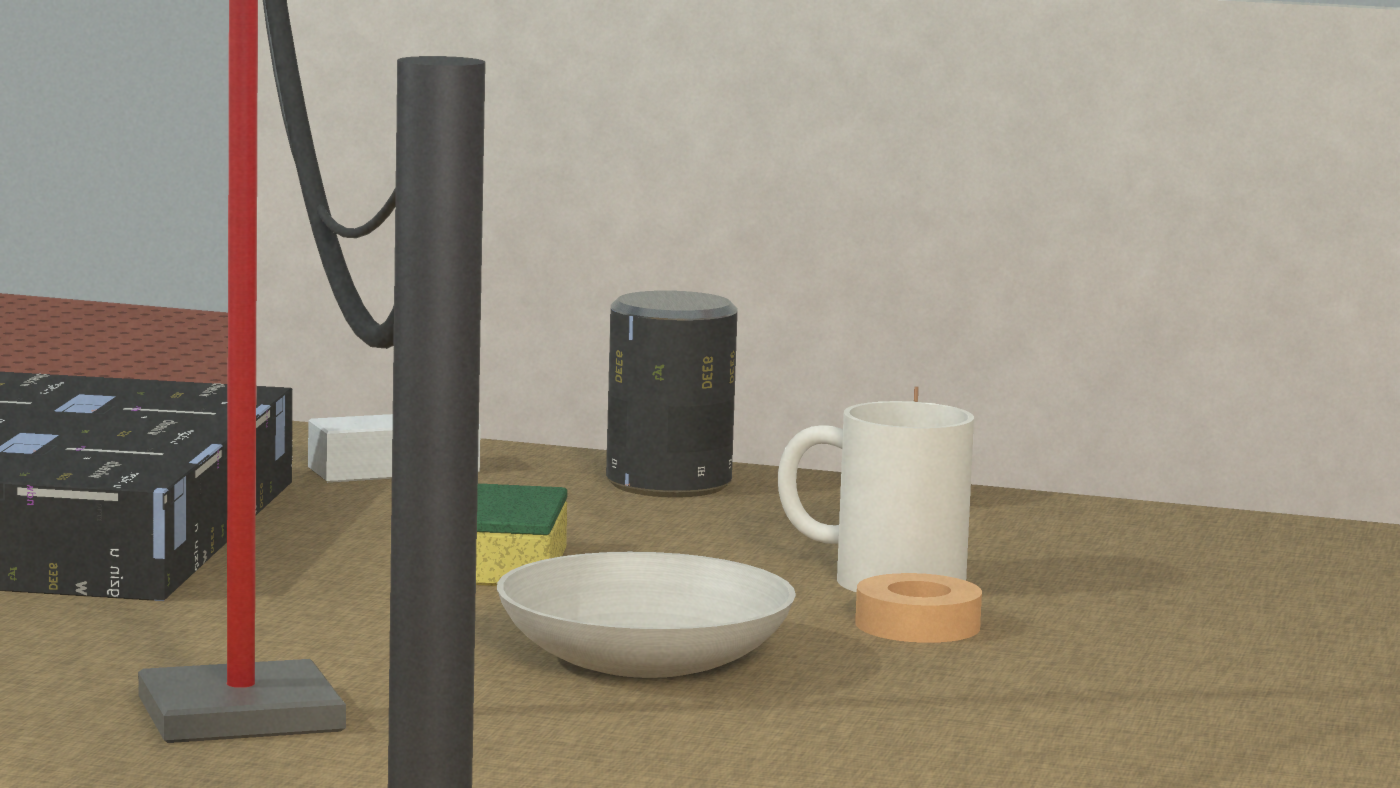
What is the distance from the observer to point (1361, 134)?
226.2 centimetres

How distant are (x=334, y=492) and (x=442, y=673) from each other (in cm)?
80.1

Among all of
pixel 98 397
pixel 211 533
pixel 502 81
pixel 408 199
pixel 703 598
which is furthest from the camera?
pixel 502 81

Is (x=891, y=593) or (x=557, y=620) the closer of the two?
(x=557, y=620)

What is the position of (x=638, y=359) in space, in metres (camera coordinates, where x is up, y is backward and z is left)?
(0.020, -1.951, 0.035)

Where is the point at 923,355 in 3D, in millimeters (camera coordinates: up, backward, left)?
(27, -2374, -156)

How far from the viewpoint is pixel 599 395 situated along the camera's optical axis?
2.45 meters

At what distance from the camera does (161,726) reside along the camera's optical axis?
58.41 inches

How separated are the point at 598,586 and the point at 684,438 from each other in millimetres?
283

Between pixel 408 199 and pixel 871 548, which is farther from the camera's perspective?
pixel 871 548

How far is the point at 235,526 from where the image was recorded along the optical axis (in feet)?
4.92

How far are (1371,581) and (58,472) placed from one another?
0.70 m

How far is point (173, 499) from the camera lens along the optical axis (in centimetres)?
171.5

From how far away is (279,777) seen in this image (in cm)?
144.0

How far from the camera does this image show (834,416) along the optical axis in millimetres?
2401

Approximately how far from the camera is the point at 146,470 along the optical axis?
174.2 cm

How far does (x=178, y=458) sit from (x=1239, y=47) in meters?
0.85
